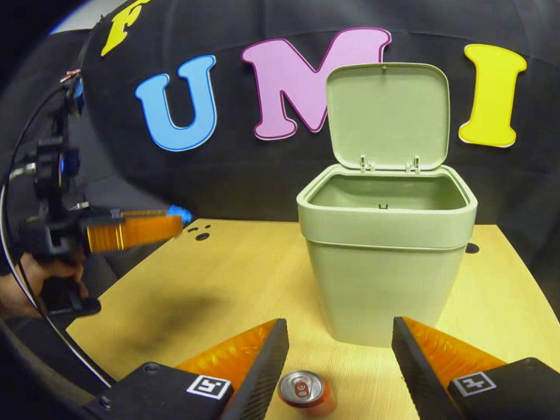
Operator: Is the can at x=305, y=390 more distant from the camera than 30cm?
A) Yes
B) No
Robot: B) No
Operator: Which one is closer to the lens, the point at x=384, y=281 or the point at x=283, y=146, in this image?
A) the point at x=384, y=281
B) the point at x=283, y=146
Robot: A) the point at x=384, y=281
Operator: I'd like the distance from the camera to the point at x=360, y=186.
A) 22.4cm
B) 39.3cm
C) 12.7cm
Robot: B) 39.3cm
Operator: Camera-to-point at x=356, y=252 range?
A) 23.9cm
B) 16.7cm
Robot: A) 23.9cm
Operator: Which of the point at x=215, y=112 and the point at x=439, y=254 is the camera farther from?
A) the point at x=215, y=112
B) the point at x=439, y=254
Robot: A) the point at x=215, y=112
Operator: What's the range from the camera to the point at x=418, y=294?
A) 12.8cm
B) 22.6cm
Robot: B) 22.6cm
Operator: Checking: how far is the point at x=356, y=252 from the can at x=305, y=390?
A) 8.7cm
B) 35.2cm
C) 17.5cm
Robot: C) 17.5cm
